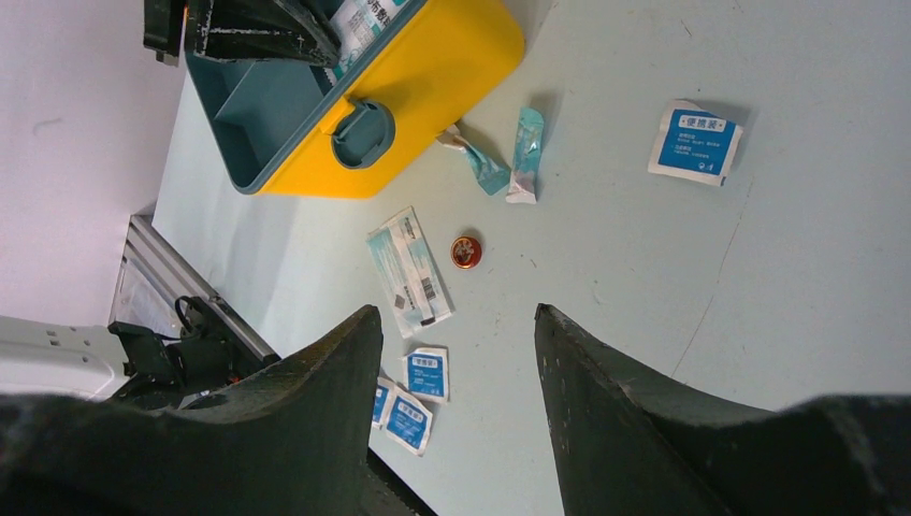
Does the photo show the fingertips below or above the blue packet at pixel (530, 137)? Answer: below
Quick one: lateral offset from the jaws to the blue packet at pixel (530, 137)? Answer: right: 52mm
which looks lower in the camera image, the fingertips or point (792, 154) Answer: the fingertips
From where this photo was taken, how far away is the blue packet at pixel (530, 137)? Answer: 340mm
